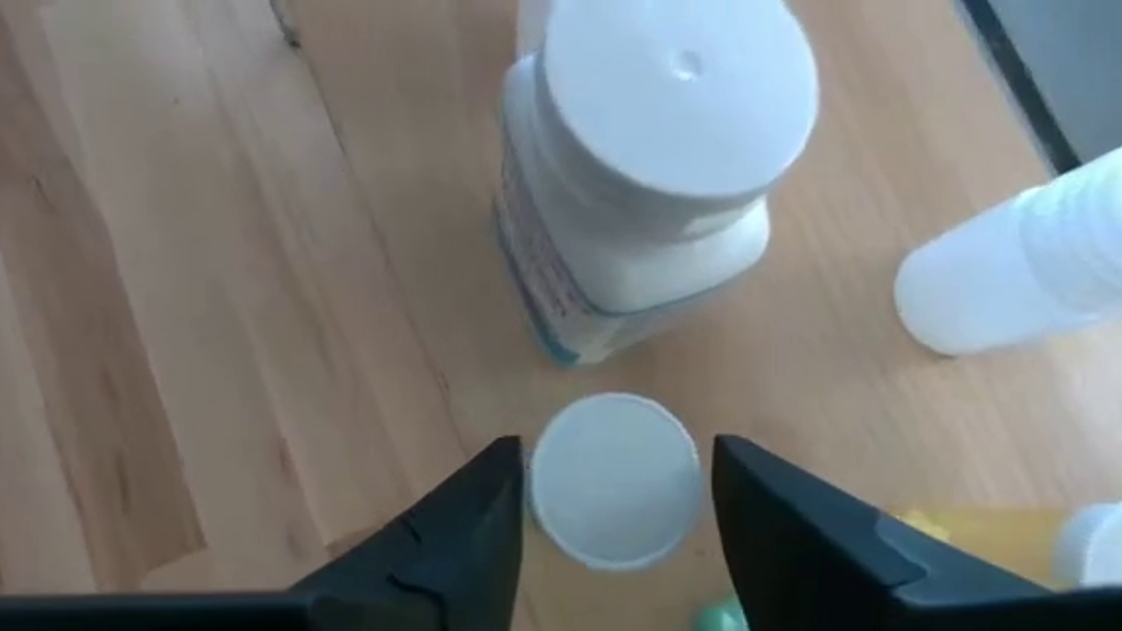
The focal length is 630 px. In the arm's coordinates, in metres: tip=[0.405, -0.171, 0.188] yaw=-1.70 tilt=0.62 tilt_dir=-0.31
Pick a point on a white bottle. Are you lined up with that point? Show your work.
White bottle: pixel (1060, 260)
Spot straight below the gripper: (628, 459)
Offset right in the picture ≈ 0.091 m
Offset up in the picture ≈ 0.041 m
Picture right, in the arm's axes = (cos(yaw), sin(yaw)) = (cos(-1.70), sin(-1.70)) = (-0.129, -0.992)
Picture up, in the arm's axes = (-sin(yaw), cos(yaw)) = (0.992, -0.129)
Move = offset right × picture right + offset up × picture up = 0.091 × (-0.129, -0.992) + 0.041 × (0.992, -0.129) = (0.029, -0.096) m
Target = tip + move = (0.405, -0.171) + (0.029, -0.096) = (0.434, -0.267) m
Length of the move = √(0.029² + (-0.096)²) = 0.100 m
Lined up (within 0.02 m)? 0.100 ≥ 0.02, so no
